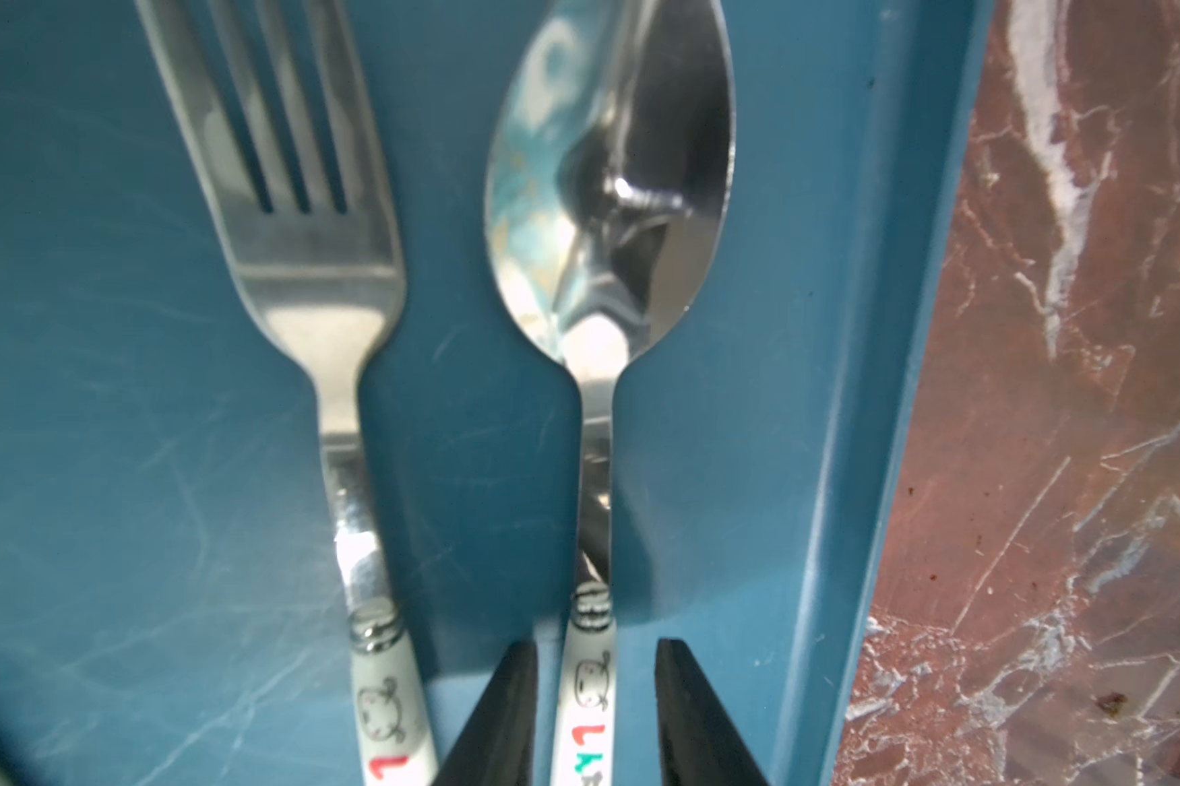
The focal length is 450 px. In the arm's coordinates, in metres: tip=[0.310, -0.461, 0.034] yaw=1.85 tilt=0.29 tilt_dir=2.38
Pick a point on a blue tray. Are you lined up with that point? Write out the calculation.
Blue tray: pixel (90, 384)
Spot straight below the gripper: (595, 657)
Offset right in the image ≈ -0.075 m
Offset up in the image ≈ 0.059 m
Image right, in the arm's axes = (cos(yaw), sin(yaw)) = (cos(1.85), sin(1.85)) = (-0.276, 0.961)
Image up, in the arm's axes = (-sin(yaw), cos(yaw)) = (-0.961, -0.276)
Move = offset right × image right + offset up × image up = -0.075 × (-0.276, 0.961) + 0.059 × (-0.961, -0.276) = (-0.036, -0.088) m
Target = tip + move = (0.310, -0.461) + (-0.036, -0.088) = (0.274, -0.549) m
Length of the move = √((-0.036)² + (-0.088)²) = 0.095 m
Lined up (within 0.02 m)? 0.095 ≥ 0.02, so no
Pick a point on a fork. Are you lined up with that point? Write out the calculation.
Fork: pixel (300, 244)
Spot straight below the gripper: (595, 657)
Offset right in the image ≈ -0.042 m
Offset up in the image ≈ 0.078 m
Image right, in the arm's axes = (cos(yaw), sin(yaw)) = (cos(1.85), sin(1.85)) = (-0.276, 0.961)
Image up, in the arm's axes = (-sin(yaw), cos(yaw)) = (-0.961, -0.276)
Move = offset right × image right + offset up × image up = -0.042 × (-0.276, 0.961) + 0.078 × (-0.961, -0.276) = (-0.063, -0.062) m
Target = tip + move = (0.310, -0.461) + (-0.063, -0.062) = (0.247, -0.523) m
Length of the move = √((-0.063)² + (-0.062)²) = 0.088 m
Lined up (within 0.02 m)? 0.088 ≥ 0.02, so no
